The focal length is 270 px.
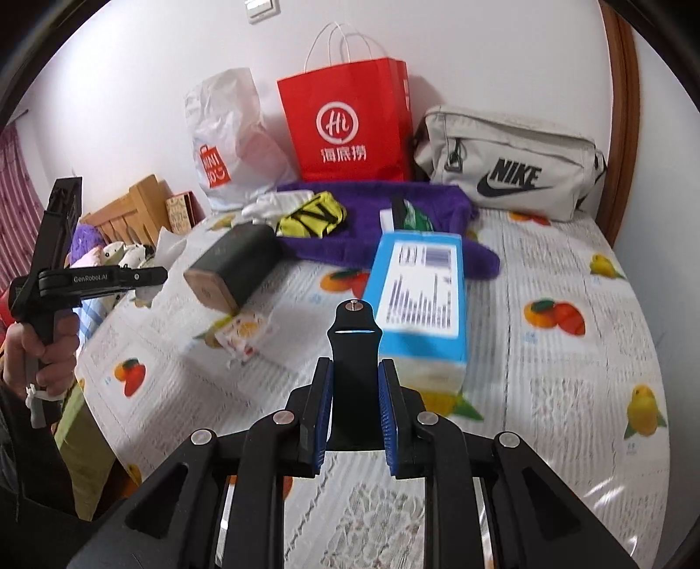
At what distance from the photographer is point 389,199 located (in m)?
0.475

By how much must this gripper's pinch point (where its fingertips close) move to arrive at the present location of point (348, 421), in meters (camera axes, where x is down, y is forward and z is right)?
(0.016, -0.024, -0.004)

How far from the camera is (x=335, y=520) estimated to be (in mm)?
145

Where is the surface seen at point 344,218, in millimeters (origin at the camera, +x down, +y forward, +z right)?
(-136, 449, -19)

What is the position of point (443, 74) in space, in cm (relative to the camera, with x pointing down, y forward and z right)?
(-45.6, 38.7, 17.8)

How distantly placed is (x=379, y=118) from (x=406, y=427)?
48.1 centimetres

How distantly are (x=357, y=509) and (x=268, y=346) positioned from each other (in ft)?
0.613

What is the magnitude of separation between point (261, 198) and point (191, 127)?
28.2cm

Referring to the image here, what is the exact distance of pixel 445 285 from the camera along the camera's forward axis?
221 millimetres

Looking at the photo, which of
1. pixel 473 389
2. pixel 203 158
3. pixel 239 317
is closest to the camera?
pixel 473 389

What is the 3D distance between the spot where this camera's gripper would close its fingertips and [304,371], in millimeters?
133

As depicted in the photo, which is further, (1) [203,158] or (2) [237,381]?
(1) [203,158]

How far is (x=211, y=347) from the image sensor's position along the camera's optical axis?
284 mm

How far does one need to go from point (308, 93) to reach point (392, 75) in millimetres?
161

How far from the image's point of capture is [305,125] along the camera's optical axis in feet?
1.474

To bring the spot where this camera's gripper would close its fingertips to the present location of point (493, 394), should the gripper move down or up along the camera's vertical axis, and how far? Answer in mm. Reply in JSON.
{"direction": "down", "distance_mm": 47}

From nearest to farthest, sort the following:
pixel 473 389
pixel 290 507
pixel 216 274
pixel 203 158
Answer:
pixel 290 507 < pixel 473 389 < pixel 216 274 < pixel 203 158

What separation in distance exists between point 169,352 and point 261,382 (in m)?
0.157

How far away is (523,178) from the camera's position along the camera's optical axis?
0.357 meters

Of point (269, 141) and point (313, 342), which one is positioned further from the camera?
point (269, 141)

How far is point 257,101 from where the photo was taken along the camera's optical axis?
0.425 metres

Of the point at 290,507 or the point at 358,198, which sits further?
the point at 358,198

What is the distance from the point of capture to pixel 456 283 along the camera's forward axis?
0.223 metres

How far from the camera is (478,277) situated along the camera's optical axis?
30.5cm

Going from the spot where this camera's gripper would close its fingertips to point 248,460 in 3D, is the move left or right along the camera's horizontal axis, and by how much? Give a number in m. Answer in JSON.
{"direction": "left", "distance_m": 0.028}

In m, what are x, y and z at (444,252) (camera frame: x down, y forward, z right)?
(-0.044, 0.252, 0.086)
